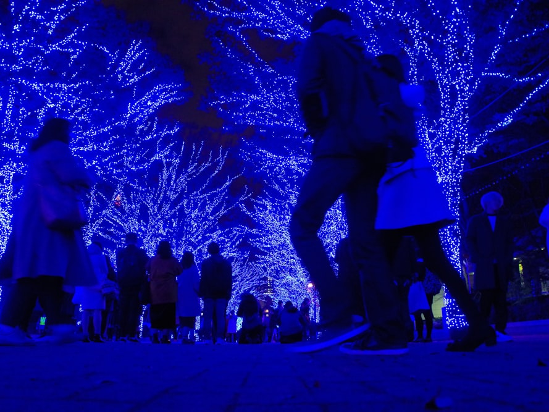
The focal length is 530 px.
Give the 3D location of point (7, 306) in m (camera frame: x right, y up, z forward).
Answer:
(-2.42, -0.91, 4.85)

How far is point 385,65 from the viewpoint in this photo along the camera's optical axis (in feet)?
12.4

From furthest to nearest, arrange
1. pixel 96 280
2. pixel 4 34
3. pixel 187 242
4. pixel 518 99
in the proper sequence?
pixel 187 242 → pixel 518 99 → pixel 4 34 → pixel 96 280

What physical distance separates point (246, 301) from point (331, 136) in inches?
344

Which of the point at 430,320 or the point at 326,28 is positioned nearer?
the point at 326,28

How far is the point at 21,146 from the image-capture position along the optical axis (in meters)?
12.6

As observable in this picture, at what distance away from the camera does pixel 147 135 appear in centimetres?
1740

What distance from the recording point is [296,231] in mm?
3561

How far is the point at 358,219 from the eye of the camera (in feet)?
12.1

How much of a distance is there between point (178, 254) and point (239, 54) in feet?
40.3

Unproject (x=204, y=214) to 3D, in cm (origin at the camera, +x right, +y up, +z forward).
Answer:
(-320, -37, 2428)

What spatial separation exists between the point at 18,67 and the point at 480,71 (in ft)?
33.2

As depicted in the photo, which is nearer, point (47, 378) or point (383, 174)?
point (47, 378)

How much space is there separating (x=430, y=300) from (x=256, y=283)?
115 feet

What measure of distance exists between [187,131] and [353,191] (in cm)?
2035

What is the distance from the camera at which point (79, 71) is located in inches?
523

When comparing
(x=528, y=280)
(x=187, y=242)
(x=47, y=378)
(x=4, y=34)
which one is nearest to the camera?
(x=47, y=378)

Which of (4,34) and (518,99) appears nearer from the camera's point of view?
(4,34)

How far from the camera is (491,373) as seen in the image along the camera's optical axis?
2.22 meters

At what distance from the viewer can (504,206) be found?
20.1 metres

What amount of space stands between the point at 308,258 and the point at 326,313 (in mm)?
378

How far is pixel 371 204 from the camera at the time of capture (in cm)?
372

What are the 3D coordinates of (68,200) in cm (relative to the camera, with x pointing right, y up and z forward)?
(-192, 5, 498)
